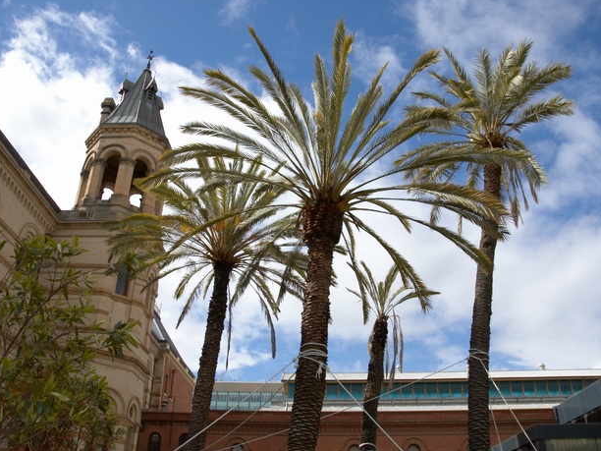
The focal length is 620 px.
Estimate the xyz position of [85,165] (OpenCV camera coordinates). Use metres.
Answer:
(-11.91, -3.33, 34.12)

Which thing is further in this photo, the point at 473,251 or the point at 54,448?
the point at 54,448

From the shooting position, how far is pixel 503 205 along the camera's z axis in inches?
615

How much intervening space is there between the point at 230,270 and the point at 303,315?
688 cm

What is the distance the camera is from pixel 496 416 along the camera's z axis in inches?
1425

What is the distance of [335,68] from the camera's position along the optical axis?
16060 mm

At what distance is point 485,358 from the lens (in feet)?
57.9

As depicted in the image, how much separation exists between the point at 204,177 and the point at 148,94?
20.5m

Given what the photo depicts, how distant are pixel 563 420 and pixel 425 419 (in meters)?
7.70

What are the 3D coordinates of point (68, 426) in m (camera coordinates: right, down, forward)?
(-6.52, 5.65, 17.18)

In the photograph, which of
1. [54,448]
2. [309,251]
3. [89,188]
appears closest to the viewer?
[309,251]

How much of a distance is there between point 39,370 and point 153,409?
28.4m

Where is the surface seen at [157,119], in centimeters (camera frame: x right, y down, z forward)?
(-818, -607, 3524)

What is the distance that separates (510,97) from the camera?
1959cm

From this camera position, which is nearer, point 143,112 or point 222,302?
point 222,302

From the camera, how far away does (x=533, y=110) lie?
65.7ft

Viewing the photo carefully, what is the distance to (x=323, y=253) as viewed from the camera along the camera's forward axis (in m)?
15.9

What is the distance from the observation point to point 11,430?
10.8 m

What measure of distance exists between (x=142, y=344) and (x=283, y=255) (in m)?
12.4

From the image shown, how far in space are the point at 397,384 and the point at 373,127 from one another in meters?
34.4

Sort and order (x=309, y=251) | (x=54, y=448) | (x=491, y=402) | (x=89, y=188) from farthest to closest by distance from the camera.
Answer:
(x=491, y=402), (x=89, y=188), (x=54, y=448), (x=309, y=251)

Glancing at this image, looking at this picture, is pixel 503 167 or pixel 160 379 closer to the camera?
pixel 503 167

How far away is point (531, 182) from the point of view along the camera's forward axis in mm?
19933
